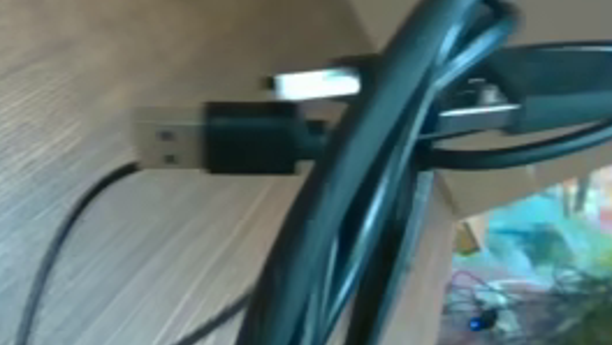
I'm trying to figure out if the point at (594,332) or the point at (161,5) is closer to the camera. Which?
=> the point at (161,5)
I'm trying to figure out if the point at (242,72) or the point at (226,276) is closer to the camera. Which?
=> the point at (226,276)
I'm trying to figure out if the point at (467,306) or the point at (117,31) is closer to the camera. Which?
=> the point at (117,31)
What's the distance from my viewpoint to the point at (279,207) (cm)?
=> ~61.3 cm
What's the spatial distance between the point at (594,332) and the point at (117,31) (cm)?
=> ~238.6 cm
